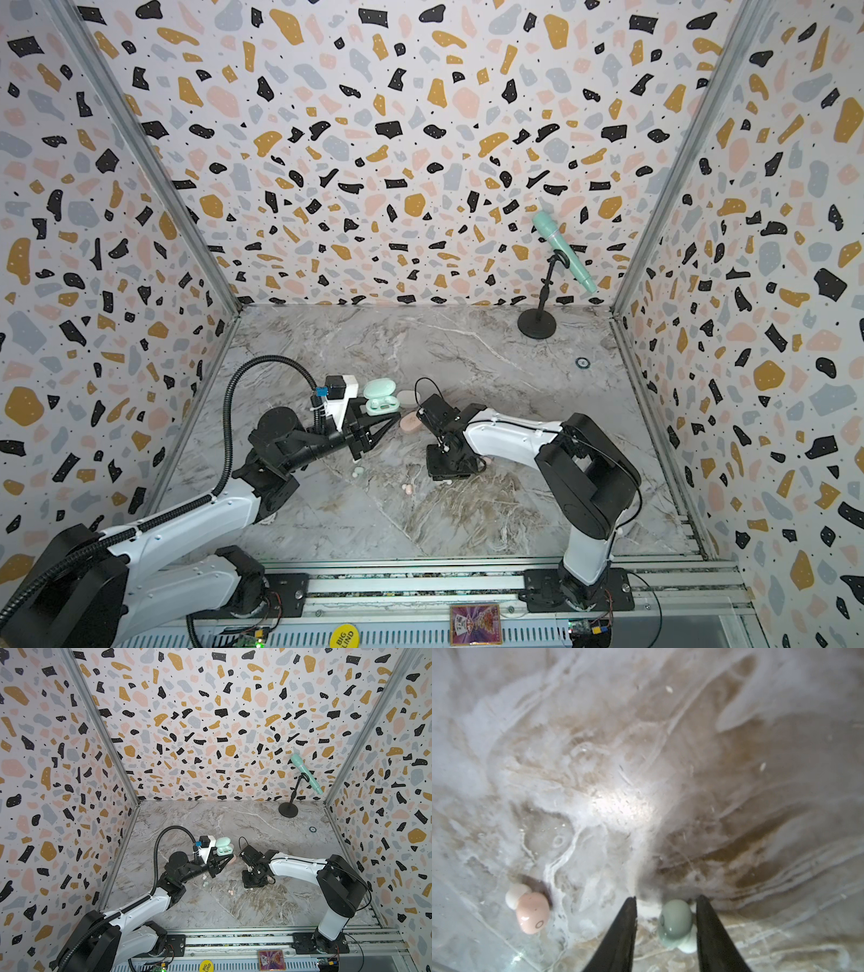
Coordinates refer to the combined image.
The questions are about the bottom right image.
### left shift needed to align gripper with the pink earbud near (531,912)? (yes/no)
Yes.

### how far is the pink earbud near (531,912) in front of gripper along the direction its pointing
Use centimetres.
0.8 centimetres.

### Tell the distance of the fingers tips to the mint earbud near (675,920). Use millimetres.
8 millimetres.

